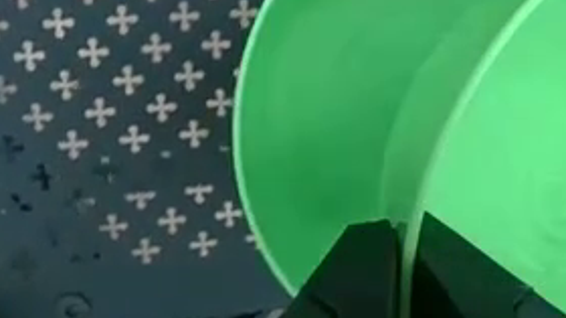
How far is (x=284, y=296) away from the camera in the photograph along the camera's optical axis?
0.21 meters

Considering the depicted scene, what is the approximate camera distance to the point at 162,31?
0.594ft

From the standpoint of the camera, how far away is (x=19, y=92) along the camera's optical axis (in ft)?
0.59

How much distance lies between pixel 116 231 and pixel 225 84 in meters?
0.05

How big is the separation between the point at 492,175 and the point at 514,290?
0.06 m

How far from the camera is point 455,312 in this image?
71 millimetres

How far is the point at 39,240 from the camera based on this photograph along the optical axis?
7.50 inches

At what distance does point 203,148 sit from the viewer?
0.629 feet

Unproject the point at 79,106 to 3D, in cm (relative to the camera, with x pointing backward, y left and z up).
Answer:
(-18.3, 5.5, 1.5)

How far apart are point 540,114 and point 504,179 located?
1.6 cm

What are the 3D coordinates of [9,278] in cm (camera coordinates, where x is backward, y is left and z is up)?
(-19.2, 7.7, -3.3)

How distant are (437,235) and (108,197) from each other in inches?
4.77

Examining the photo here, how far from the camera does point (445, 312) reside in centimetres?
7.4

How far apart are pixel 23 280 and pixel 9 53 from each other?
2.53 inches

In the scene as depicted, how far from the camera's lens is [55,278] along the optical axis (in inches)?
7.63

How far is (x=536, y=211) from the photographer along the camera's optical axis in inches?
5.57

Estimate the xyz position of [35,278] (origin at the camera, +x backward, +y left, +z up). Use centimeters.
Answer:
(-19.3, 7.0, -3.4)

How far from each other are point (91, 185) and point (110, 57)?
1.44 inches
